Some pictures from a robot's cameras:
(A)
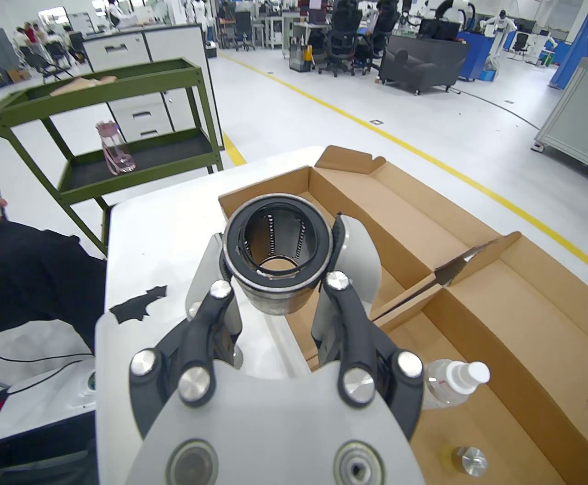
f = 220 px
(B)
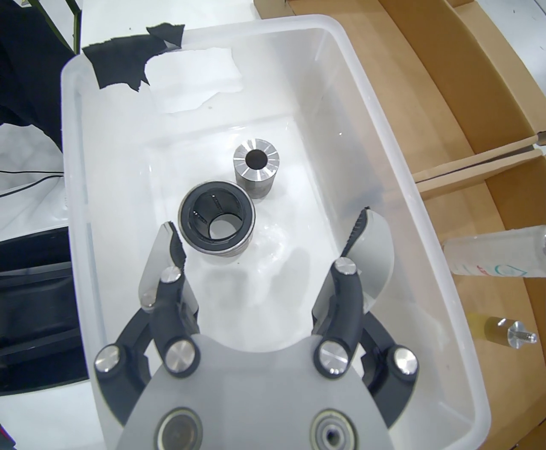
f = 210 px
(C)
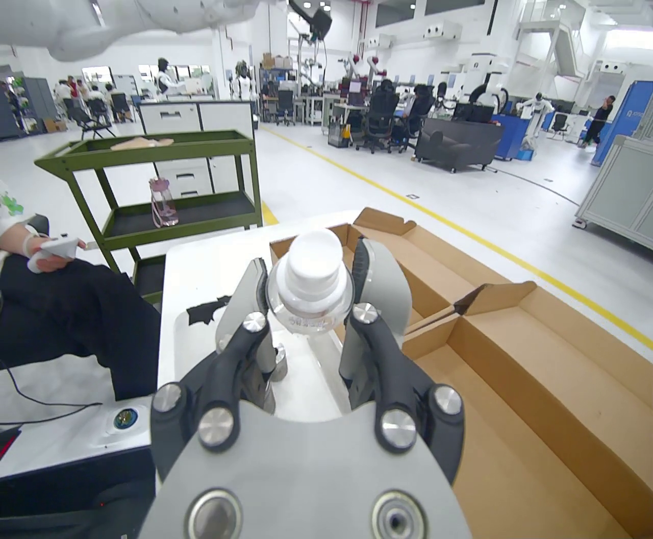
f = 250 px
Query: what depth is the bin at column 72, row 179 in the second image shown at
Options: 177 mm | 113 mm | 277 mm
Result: 113 mm
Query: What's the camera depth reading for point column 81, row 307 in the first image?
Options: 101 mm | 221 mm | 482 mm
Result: 482 mm
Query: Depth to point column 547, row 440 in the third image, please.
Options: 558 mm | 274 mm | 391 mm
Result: 274 mm
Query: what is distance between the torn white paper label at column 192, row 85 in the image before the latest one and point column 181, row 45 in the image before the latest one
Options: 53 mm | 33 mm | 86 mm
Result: 33 mm
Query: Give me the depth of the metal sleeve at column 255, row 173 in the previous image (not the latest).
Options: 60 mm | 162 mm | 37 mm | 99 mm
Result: 162 mm
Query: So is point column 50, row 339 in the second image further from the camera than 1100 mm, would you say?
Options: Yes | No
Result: No
